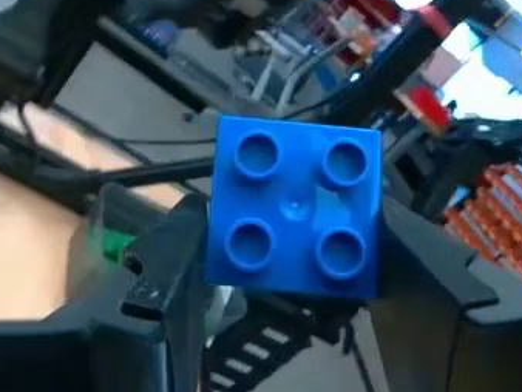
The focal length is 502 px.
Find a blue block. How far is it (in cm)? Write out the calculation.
Location: (299, 207)
Edges: (210, 199), (379, 215)
Span in the image = sqrt((379 - 210)^2 + (215 - 199)^2) = 170 px
Physical span: about 3.1 cm
Depth = focal length * physical span / span in the image = 502 * 3.1 / 170 = 9.2 cm
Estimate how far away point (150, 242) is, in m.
0.081
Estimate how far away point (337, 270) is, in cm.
8.8
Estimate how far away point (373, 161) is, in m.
0.094
